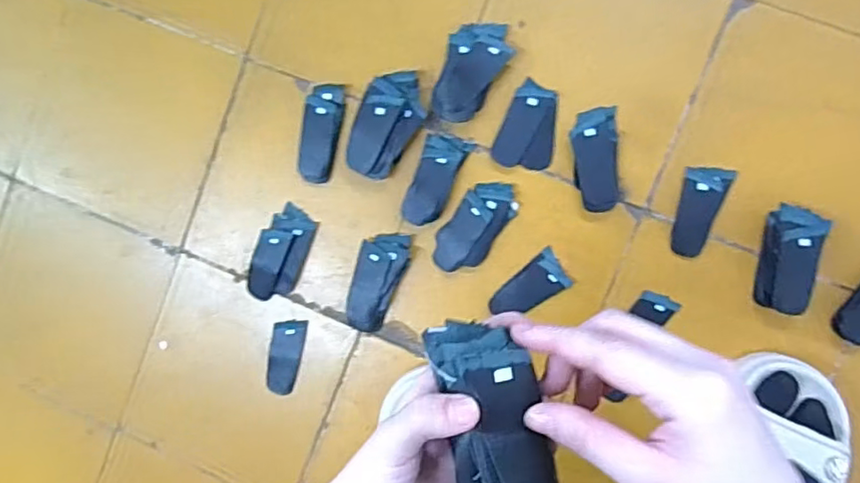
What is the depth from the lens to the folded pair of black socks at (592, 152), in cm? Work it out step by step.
Opposite edges: (592, 108), (598, 212)
Physical size parallel to the image plane ≈ 9.2 cm
Apparent size = √((598 - 592)² + (212 - 108)²) = 104 px
Focal length ≈ 600 px
Depth = focal length × physical size / apparent size = 600 × 9.2 / 104 = 53.1 cm
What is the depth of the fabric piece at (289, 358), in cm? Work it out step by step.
Opposite edges: (292, 319), (277, 395)
Physical size parallel to the image plane ≈ 7.6 cm
Apparent size = √((292 - 277)² + (395 - 319)²) = 77 px
Depth = focal length × physical size / apparent size = 600 × 7.6 / 77 = 59.2 cm
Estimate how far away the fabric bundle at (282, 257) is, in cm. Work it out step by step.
Opposite edges: (297, 207), (262, 301)
Physical size parallel to the image plane ≈ 9.7 cm
Apparent size = √((297 - 262)² + (301 - 207)²) = 100 px
Depth = focal length × physical size / apparent size = 600 × 9.7 / 100 = 58.2 cm
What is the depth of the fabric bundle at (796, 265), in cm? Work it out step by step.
Opposite edges: (802, 207), (771, 309)
Physical size parallel to the image plane ≈ 9.2 cm
Apparent size = √((802 - 771)² + (309 - 207)²) = 107 px
Depth = focal length × physical size / apparent size = 600 × 9.2 / 107 = 51.6 cm
